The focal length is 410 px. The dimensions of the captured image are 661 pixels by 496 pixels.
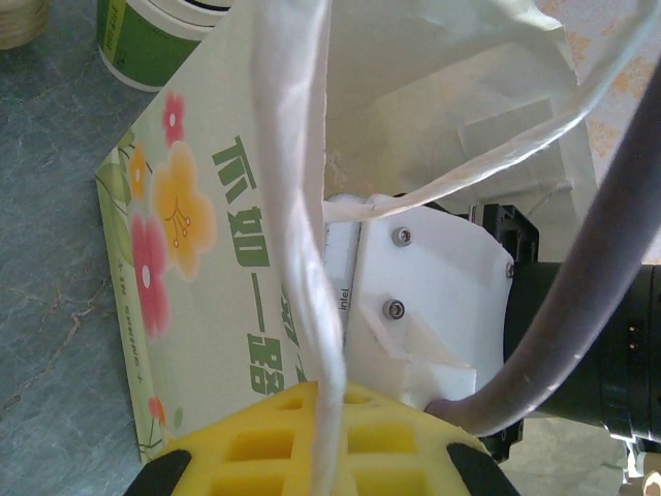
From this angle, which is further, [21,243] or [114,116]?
[114,116]

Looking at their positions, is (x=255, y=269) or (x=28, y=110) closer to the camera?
(x=255, y=269)

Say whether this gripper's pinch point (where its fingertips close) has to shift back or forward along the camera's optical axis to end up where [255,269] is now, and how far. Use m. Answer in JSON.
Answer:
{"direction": "forward", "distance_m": 0.023}

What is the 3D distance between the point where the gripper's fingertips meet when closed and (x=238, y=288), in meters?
0.049

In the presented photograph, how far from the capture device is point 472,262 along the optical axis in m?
0.130

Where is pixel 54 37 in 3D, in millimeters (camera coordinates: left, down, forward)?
(193, -150, 286)

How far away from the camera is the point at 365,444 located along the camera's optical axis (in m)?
0.070

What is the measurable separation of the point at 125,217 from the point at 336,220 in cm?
16.7

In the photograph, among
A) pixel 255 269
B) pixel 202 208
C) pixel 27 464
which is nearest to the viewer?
pixel 255 269

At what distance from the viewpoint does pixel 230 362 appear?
139mm

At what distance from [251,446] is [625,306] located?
117mm

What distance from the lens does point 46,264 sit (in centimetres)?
26.6

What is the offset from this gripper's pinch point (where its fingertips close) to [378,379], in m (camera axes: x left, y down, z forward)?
(-0.011, -0.004, 0.002)

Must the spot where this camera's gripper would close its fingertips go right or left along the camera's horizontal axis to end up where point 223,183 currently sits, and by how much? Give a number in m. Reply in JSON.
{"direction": "left", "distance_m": 0.033}

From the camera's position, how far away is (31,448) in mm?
248

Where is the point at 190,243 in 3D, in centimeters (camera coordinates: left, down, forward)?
(5.1, -0.2, 15.4)

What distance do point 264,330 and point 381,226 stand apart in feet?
0.146

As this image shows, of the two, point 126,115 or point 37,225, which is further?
point 126,115

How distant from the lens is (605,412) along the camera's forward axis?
125 mm

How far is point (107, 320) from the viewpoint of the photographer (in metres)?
0.282

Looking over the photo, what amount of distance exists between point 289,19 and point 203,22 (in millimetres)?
185

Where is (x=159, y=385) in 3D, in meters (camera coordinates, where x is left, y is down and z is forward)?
(0.086, 0.071, 0.209)

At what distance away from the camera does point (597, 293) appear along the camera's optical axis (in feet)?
0.197

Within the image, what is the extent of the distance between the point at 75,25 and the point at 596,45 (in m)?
0.658

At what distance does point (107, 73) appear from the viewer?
0.304 metres

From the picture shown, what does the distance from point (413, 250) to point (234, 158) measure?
5.8cm

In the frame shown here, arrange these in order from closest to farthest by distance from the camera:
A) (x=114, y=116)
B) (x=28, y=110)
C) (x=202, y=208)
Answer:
(x=202, y=208), (x=28, y=110), (x=114, y=116)
